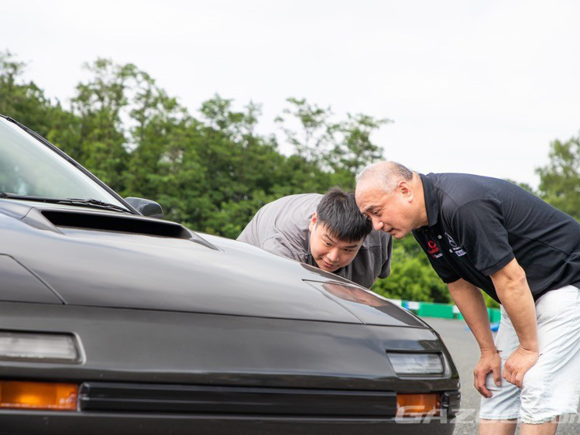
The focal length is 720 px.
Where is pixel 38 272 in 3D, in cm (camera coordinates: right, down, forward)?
(-55, 12, 157)

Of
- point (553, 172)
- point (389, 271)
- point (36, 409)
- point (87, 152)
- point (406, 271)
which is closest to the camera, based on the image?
point (36, 409)

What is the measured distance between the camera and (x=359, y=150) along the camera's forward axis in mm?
29000

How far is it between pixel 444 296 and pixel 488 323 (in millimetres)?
17194

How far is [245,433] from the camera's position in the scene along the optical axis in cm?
152

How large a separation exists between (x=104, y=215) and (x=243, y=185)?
87.8 feet

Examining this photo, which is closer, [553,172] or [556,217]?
[556,217]

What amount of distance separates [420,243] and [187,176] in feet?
80.9

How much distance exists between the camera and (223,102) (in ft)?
95.3

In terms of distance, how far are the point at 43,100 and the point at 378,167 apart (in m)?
30.4

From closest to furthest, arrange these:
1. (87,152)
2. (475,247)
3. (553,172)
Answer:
1. (475,247)
2. (87,152)
3. (553,172)

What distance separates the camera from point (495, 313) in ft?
51.1

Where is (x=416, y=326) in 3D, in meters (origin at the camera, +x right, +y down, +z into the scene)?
(0.35, 0.30, 1.98)

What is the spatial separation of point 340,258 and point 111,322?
2.26 metres

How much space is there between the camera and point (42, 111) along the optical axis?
3031cm

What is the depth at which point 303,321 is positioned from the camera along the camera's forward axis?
1.74 metres

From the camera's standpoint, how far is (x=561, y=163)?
66.3 meters

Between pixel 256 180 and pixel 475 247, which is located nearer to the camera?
pixel 475 247

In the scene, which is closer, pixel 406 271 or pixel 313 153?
pixel 406 271

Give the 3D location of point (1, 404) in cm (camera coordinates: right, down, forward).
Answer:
(-55, 35, 136)

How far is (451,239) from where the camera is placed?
309cm

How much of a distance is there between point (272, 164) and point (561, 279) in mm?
25916

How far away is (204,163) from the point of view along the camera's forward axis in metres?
28.7
